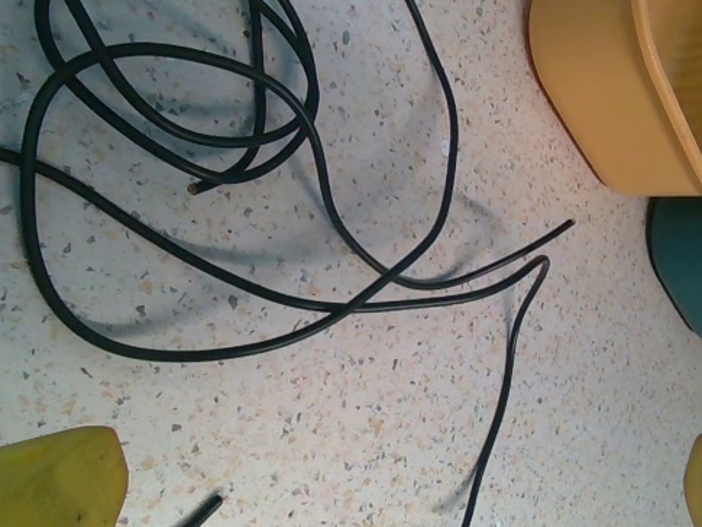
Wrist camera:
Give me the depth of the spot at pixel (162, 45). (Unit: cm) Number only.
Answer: 15.7
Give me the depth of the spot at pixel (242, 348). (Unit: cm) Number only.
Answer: 17.5
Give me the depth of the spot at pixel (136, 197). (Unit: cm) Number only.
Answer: 16.1
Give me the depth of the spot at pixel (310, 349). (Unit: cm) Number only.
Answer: 19.6
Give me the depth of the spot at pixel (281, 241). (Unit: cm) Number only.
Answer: 19.0
